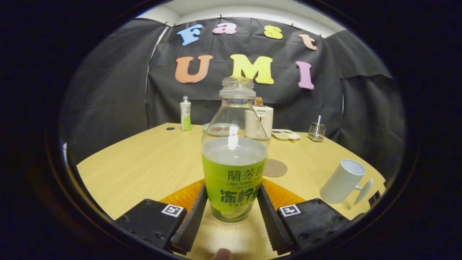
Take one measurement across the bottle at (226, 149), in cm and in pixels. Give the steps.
True span: about 5.6 cm
Opposite edges: (201, 146), (267, 154)
Span in pixels = sqrt((267 - 201)^2 + (154 - 146)^2) = 66 px
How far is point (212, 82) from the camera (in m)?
0.744
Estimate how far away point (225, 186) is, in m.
0.090
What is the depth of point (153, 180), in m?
0.178
